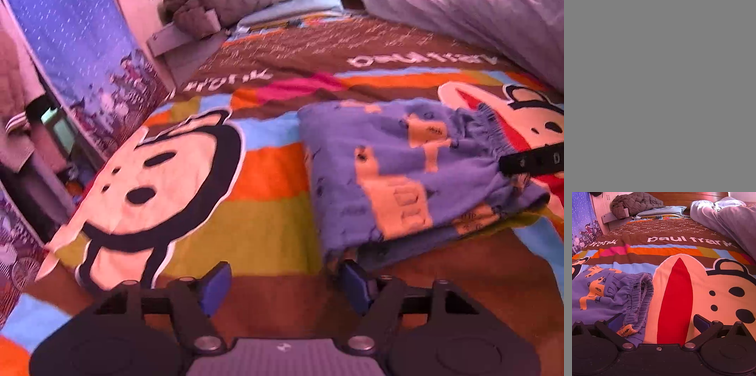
The camera sees the spot at pixel <671, 266> at a depth of 270mm.
The camera sees the blue pants at <598, 294> at a depth of 161mm.
The camera sees the bed at <672, 248> at a depth of 358mm.
The camera sees the gathered waistband at <642, 299> at a depth of 163mm.
The camera sees the spot at pixel <648, 298> at a depth of 164mm.
The camera sees the spot at pixel <684, 223> at a depth of 738mm.
The distance from the camera to the spot at pixel <596, 292> is 162mm.
The gathered waistband at <642, 299> lies at a distance from the bed at <672, 248> of about 253mm.
